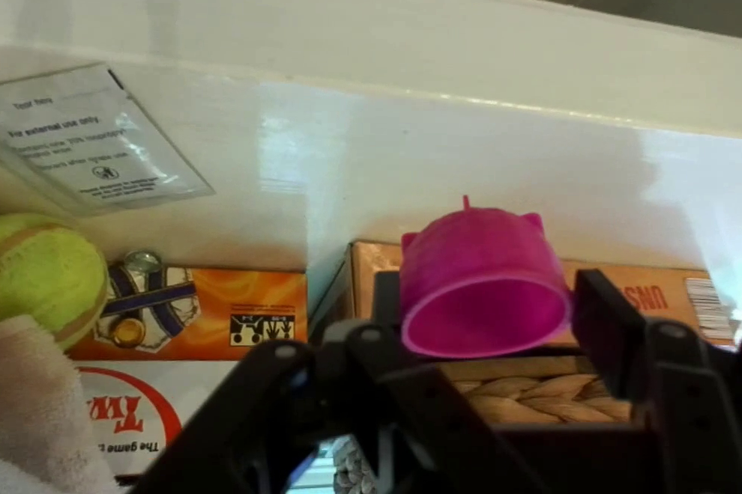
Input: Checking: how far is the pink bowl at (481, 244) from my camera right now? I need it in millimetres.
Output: 156 millimetres
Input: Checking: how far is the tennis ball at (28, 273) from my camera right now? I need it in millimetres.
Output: 216 millimetres
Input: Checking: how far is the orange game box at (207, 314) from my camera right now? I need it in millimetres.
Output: 288 millimetres
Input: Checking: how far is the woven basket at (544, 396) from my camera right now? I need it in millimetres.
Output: 279 millimetres
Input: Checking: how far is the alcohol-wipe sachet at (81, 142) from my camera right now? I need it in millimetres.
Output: 203 millimetres
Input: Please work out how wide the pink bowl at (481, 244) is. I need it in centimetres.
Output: 4.7 centimetres
